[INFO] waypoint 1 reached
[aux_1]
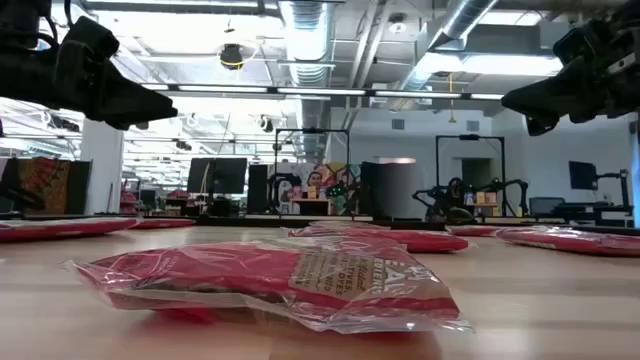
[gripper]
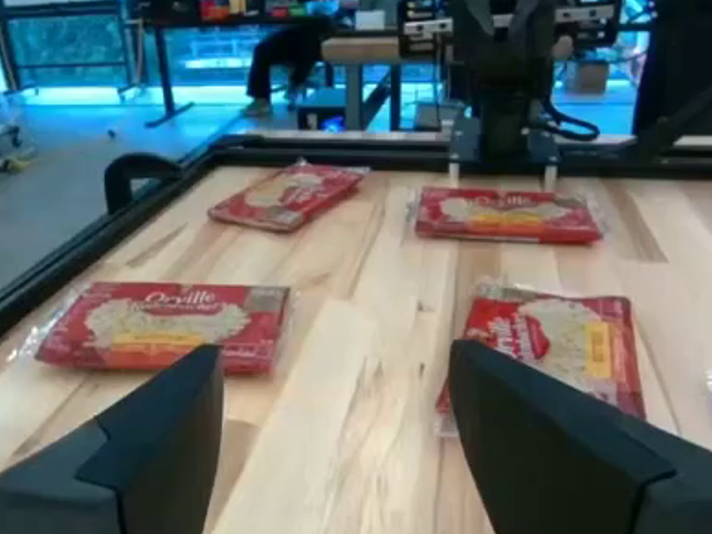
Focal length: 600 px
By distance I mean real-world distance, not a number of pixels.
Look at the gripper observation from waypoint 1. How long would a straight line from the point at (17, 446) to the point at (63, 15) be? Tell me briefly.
I get 494.1 centimeters.
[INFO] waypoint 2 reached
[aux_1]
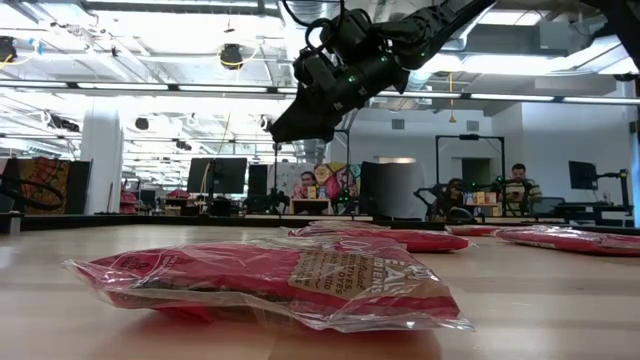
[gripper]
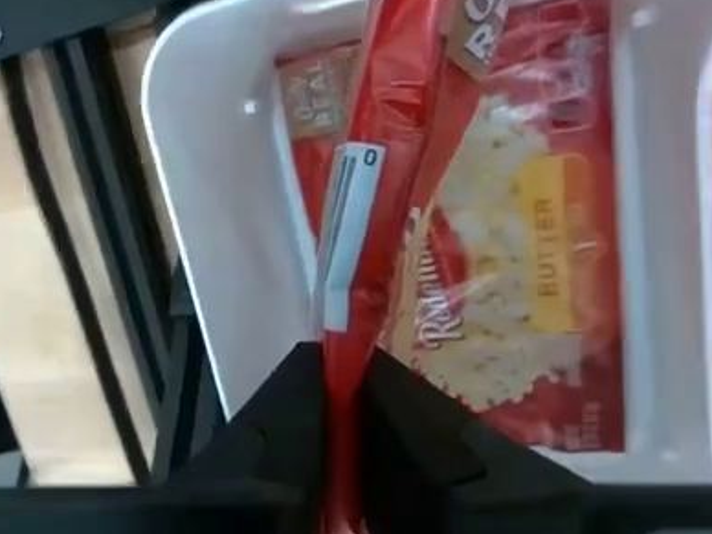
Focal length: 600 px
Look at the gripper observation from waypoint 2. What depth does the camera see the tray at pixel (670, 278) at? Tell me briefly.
Depth: 21.7 centimeters.
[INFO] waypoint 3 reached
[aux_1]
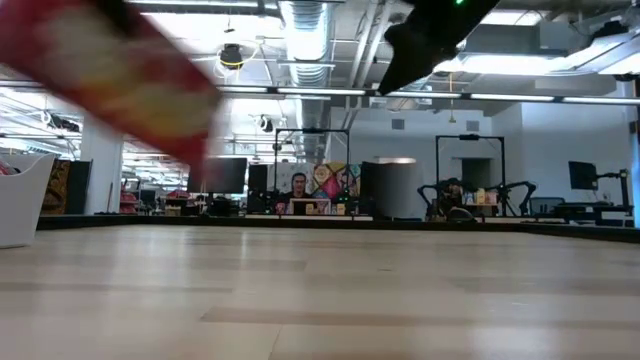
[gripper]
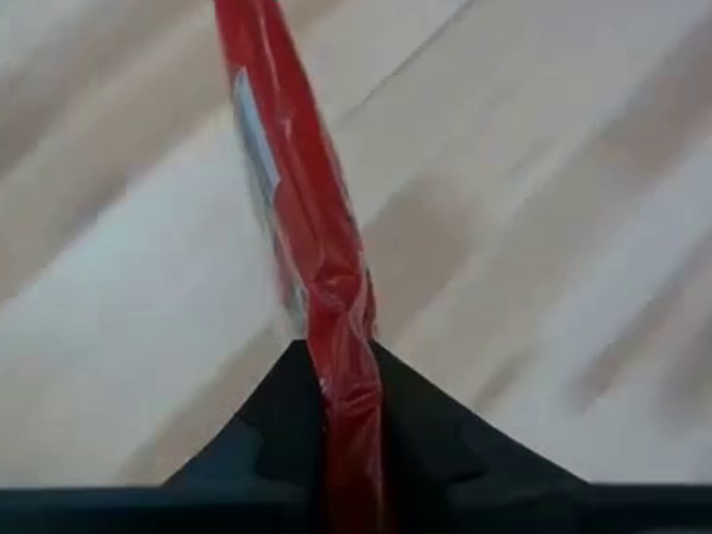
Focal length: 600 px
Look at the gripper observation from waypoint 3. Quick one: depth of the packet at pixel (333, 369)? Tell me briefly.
About 8.4 centimeters from the camera.
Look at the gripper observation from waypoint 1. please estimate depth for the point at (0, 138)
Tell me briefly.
I'd estimate 360.0 centimeters.
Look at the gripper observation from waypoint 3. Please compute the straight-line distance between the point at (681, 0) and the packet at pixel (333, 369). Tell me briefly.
Somewhere around 34.8 centimeters.
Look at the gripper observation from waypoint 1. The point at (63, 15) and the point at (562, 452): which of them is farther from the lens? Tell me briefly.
The point at (63, 15) lies farther out.
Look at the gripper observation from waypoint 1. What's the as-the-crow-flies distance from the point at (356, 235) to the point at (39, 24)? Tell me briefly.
About 487.9 centimeters.
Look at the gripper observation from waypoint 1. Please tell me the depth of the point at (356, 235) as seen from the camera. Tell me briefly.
It's roughly 58.9 centimeters from the lens.
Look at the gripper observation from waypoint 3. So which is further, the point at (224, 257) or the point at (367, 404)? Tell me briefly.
Farther: the point at (224, 257)
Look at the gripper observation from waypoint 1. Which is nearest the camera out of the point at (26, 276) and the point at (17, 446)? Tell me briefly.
The nearer one is the point at (17, 446).
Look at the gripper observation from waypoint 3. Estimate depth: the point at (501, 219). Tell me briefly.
It's roughly 29.8 centimeters from the lens.
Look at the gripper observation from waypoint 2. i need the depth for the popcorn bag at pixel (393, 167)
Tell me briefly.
I'd estimate 8.0 centimeters.
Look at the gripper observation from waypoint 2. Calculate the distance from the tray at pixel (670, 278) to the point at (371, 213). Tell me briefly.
approx 17.2 centimeters
